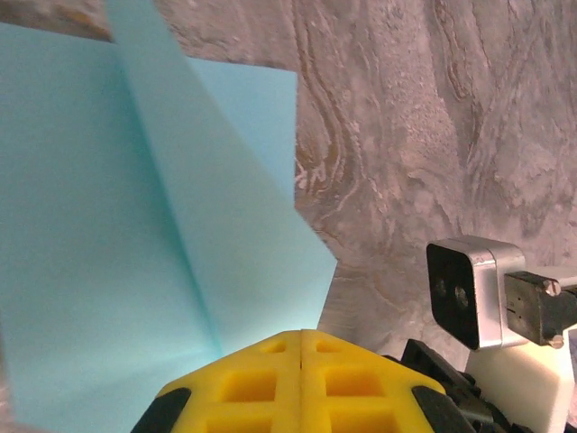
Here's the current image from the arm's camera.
In camera coordinates, the paper at (135, 225) has a depth of 11 centimetres.
In camera coordinates, the spot at pixel (460, 179) has a depth of 26 centimetres.
In camera coordinates, the spot at pixel (376, 209) has a depth of 19 centimetres.
